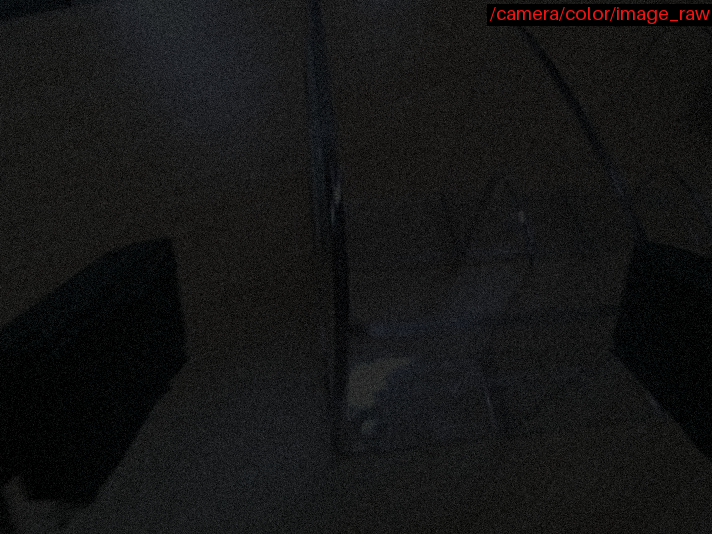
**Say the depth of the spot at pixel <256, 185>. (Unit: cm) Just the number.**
29.7

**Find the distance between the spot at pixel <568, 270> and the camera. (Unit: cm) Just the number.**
27.2

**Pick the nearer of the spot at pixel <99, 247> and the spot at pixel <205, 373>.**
spot at pixel <205, 373>

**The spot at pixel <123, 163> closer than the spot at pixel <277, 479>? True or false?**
false

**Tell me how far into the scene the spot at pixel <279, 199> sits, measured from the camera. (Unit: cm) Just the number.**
29.1

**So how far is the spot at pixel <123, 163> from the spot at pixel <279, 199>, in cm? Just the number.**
10.1

